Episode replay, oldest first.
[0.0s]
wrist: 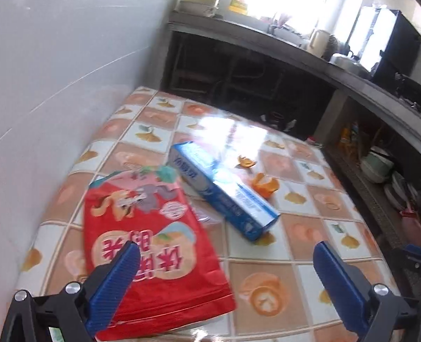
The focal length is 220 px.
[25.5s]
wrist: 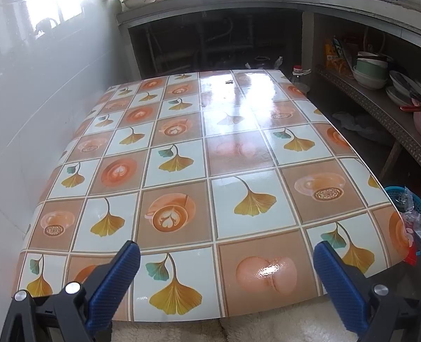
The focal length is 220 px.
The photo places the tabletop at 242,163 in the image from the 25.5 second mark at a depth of 306 millimetres.
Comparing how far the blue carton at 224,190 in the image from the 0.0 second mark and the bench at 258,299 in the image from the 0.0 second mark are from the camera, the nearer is the bench.
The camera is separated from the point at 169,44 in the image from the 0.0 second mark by 998 millimetres.
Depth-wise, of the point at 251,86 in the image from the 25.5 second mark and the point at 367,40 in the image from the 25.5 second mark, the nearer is the point at 251,86 in the image from the 25.5 second mark.
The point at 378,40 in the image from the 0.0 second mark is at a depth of 1229 millimetres.
